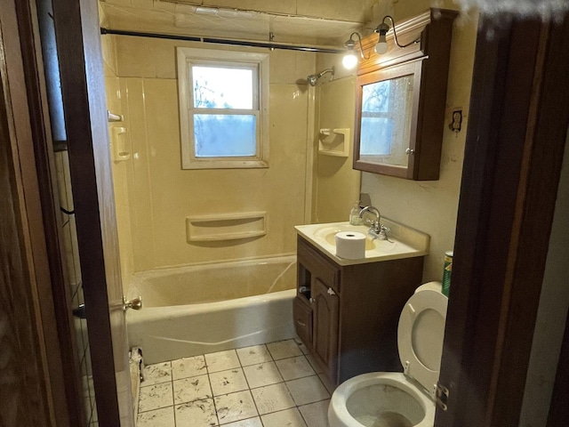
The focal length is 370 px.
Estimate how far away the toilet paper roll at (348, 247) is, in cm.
180.5
